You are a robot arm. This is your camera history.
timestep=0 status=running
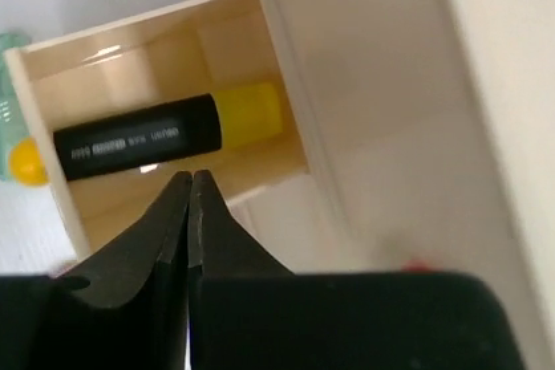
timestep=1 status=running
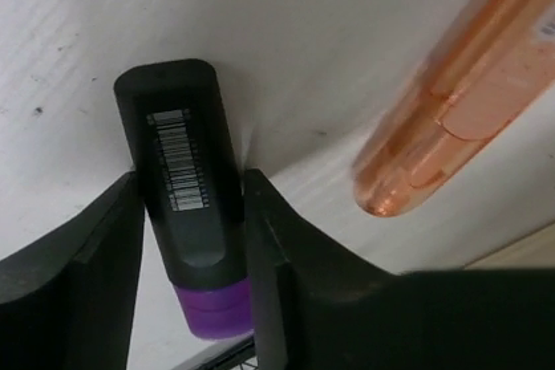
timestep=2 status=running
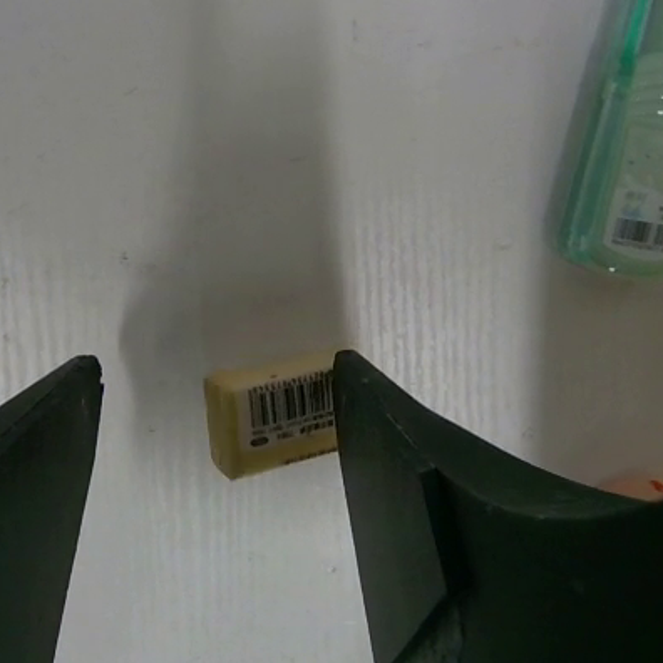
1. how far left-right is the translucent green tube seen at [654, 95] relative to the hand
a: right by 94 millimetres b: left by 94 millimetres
a
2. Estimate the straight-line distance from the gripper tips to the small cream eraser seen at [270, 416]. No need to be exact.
16 millimetres
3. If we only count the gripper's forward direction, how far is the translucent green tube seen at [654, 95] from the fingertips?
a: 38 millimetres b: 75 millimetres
a
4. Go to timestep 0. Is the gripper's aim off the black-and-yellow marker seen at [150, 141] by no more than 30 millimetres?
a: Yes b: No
b
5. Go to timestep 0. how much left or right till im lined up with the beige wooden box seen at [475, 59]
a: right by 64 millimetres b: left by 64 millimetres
a
